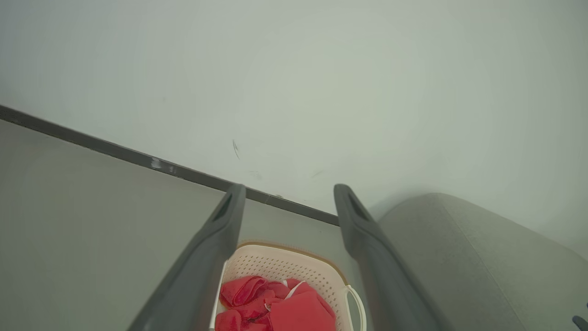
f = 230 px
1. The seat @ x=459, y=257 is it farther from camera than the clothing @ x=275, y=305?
yes
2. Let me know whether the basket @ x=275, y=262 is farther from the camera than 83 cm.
no
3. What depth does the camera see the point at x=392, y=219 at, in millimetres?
695 mm
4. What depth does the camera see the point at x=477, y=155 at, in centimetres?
62.8 cm
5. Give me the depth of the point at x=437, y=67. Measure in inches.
19.0 in
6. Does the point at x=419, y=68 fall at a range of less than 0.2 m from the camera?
no
